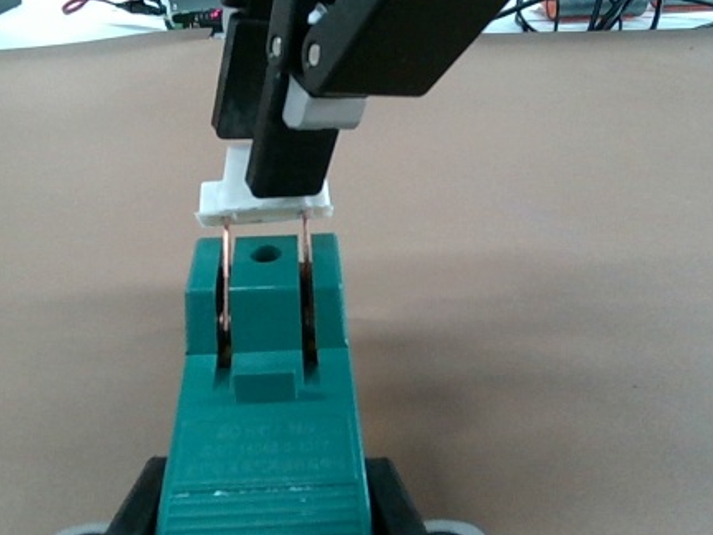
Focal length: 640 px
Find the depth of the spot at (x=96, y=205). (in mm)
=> 294
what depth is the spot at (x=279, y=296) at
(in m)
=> 0.159
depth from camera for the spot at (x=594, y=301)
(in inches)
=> 9.3
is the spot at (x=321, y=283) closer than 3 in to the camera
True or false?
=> false
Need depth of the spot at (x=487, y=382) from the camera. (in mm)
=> 200
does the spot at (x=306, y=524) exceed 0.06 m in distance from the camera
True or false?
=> true
